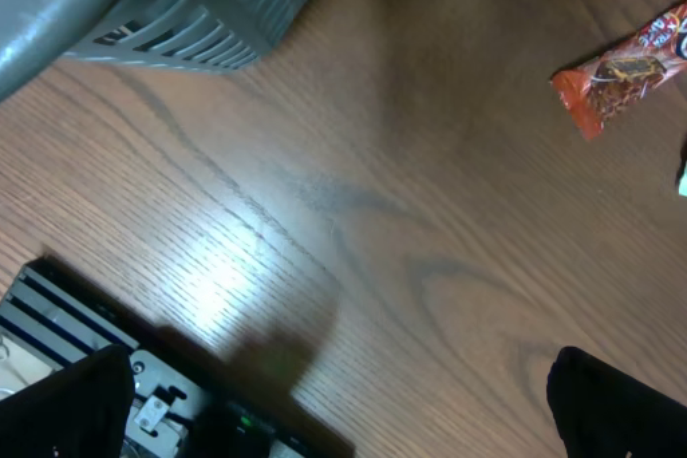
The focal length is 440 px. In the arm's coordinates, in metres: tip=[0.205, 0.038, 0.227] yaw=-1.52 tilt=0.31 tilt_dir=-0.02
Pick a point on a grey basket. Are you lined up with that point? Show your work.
Grey basket: pixel (200, 23)
Going straight down, the gripper lands at: (332, 216)
Offset right in the image ≈ -0.046 m
Offset up in the image ≈ 0.091 m
Image right, in the arm's axes = (cos(yaw), sin(yaw)) = (cos(-1.52), sin(-1.52)) = (0.051, -0.999)
Image up, in the arm's axes = (-sin(yaw), cos(yaw)) = (0.999, 0.051)
Move = offset right · image right + offset up · image up = -0.046 · (0.051, -0.999) + 0.091 · (0.999, 0.051) = (0.089, 0.051) m
Goal = tip + move = (0.205, 0.038) + (0.089, 0.051) = (0.294, 0.089) m
Length of the move = √(0.089² + 0.051²) = 0.103 m
Lined up (within 0.02 m)? 0.103 ≥ 0.02, so no
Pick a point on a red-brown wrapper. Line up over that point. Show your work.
Red-brown wrapper: pixel (611, 82)
Going straight down, the gripper lands at: (332, 216)
Offset right in the image ≈ 0.196 m
Offset up in the image ≈ 0.099 m
Image right, in the arm's axes = (cos(yaw), sin(yaw)) = (cos(-1.52), sin(-1.52)) = (0.051, -0.999)
Image up, in the arm's axes = (-sin(yaw), cos(yaw)) = (0.999, 0.051)
Move = offset right · image right + offset up · image up = 0.196 · (0.051, -0.999) + 0.099 · (0.999, 0.051) = (0.109, -0.191) m
Goal = tip + move = (0.205, 0.038) + (0.109, -0.191) = (0.314, -0.153) m
Length of the move = √(0.109² + (-0.191)²) = 0.220 m
Lined up to begin with (within 0.02 m)? 0.220 ≥ 0.02, so no
